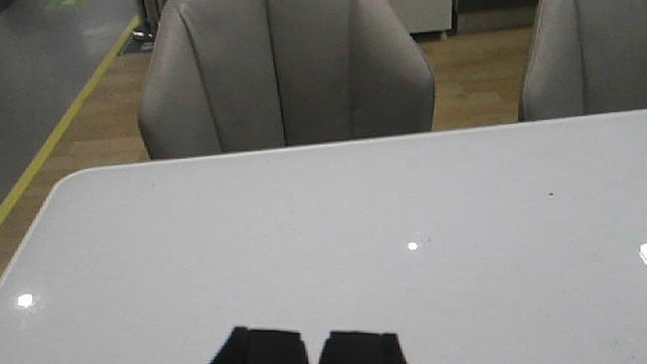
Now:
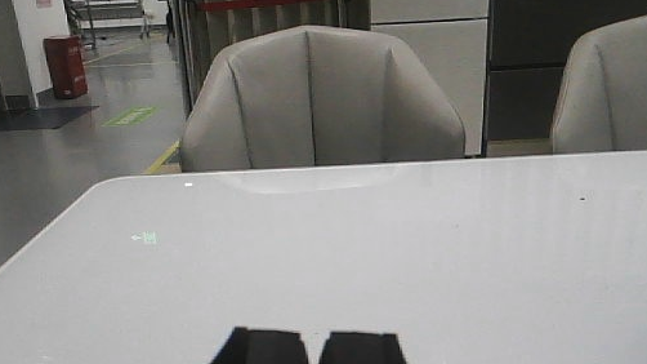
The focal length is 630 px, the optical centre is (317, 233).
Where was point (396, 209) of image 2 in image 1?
[366, 212]
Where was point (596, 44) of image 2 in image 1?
out of view
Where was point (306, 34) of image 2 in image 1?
out of view
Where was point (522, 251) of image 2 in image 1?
[490, 274]
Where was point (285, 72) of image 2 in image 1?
[242, 19]
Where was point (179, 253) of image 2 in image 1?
[154, 288]
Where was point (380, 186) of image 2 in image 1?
[350, 175]
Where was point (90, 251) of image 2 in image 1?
[64, 286]
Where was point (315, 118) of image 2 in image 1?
[278, 66]
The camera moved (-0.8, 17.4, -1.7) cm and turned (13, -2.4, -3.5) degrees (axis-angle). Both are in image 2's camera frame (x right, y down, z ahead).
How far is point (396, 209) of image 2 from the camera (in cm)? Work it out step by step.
Match in image 1: (366, 212)
Lens distortion: small
Corrected for the turn = (366, 212) rotated by (-13, 2.4, 3.5) degrees = (391, 361)
Shift in y = 361 - 209 = 152 px
Pixels from centre = 361 - 233 = 128 px
Depth = (focal length * move down - pixels from centre * move ahead) / shift = (630 * 17.4 - 128 * (-1.7)) / 152 = (10962 - (-217.6)) / 152 = 11179.6 / 152 = 73.5 cm
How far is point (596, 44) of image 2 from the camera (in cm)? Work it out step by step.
Match in image 1: out of view, so can't triangulate
Depth: about 104.4 cm
